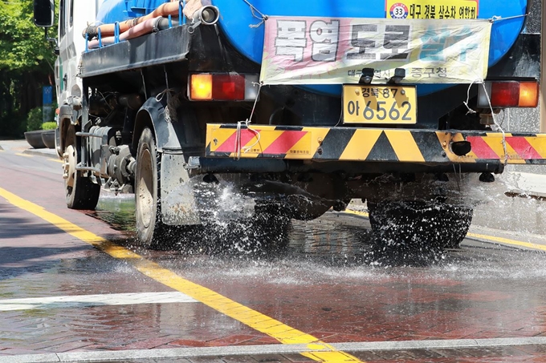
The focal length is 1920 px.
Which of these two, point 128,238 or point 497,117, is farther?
point 128,238

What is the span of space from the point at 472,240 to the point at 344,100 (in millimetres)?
4838

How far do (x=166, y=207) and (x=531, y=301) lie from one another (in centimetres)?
398

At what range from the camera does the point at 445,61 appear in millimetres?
14497

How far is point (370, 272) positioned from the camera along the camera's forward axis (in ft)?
47.5

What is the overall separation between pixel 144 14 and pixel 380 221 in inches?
115

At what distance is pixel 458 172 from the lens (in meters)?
15.5

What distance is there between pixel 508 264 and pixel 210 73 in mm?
3090

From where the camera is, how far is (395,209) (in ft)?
57.3

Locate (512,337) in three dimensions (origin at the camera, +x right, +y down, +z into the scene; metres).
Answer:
(1.27, 0.83, 10.15)

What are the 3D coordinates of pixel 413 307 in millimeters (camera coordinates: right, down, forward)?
(863, 772, 11773)

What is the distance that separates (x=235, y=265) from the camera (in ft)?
49.2

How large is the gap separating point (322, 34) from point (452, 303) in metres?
2.83

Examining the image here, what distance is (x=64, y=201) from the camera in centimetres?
2642

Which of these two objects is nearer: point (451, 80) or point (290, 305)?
point (290, 305)

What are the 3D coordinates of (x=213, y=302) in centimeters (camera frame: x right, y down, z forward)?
(-37, 76, 1202)

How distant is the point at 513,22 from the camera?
14731mm

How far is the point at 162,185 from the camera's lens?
15211 millimetres

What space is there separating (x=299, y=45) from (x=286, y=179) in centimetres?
147

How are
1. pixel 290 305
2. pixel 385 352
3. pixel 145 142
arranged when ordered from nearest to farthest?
pixel 385 352 → pixel 290 305 → pixel 145 142

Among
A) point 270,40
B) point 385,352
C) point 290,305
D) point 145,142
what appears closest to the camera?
point 385,352

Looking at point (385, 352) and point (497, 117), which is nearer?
point (385, 352)

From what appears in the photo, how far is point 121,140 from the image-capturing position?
19.0 metres
